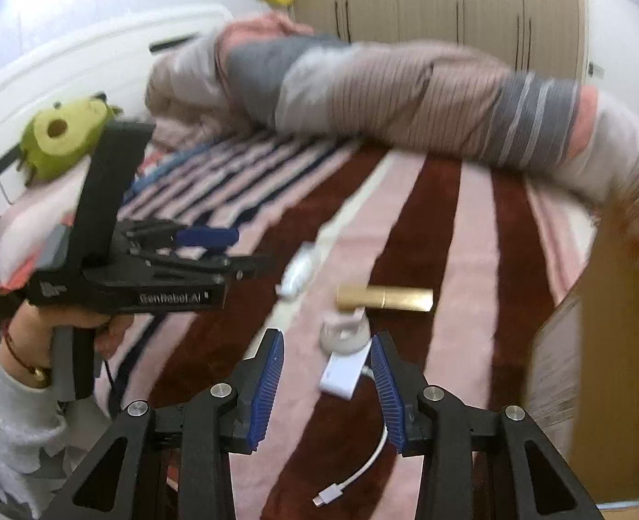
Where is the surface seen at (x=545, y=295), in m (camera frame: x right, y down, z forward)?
(0.244, 0.036, 0.233)

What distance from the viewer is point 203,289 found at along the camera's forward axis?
147mm

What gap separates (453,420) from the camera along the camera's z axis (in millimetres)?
64

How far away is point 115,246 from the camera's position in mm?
145

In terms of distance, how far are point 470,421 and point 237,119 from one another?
0.828 meters

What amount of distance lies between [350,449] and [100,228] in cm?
21.4

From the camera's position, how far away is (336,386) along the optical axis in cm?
20.4

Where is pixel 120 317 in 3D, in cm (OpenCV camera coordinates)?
(-13.9, 3.9, 15.9)

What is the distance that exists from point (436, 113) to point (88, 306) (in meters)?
0.563

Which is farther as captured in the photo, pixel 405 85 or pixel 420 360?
pixel 405 85

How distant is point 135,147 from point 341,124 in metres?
0.518

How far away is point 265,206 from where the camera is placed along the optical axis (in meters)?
0.415

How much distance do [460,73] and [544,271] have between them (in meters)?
0.385

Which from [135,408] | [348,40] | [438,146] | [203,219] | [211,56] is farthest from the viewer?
[348,40]

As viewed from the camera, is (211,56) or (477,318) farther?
(211,56)

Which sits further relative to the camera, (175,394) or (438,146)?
(438,146)

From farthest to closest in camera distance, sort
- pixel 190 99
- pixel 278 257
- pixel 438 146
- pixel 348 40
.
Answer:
pixel 348 40 > pixel 190 99 > pixel 438 146 > pixel 278 257

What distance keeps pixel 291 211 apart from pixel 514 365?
0.334 m

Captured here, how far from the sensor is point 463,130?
1.449 ft

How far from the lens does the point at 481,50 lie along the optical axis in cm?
123.9

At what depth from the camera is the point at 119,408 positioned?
0.668 ft

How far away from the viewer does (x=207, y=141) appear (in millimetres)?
711

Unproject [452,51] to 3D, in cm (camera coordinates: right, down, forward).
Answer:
(27.0, -43.1, 41.6)
